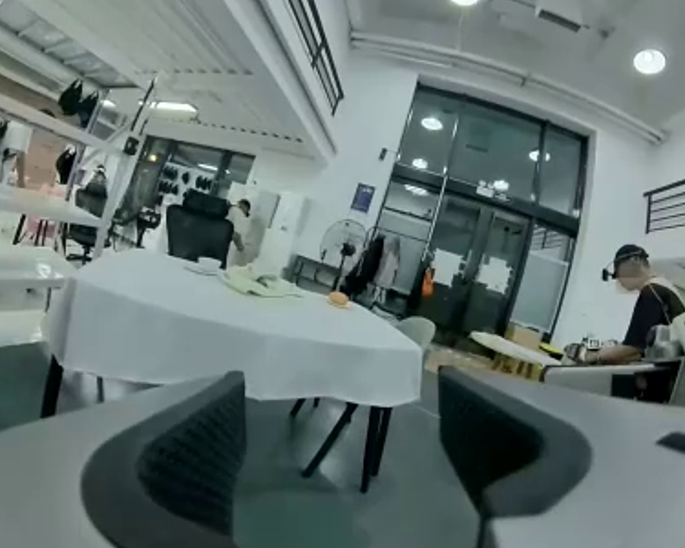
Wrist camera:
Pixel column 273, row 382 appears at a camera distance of 72 cm.
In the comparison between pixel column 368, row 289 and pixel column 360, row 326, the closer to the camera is pixel column 360, row 326.
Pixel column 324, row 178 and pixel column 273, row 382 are 403 cm apart.
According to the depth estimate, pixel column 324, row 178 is 429 cm from the camera.
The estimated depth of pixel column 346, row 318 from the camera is 109 cm.
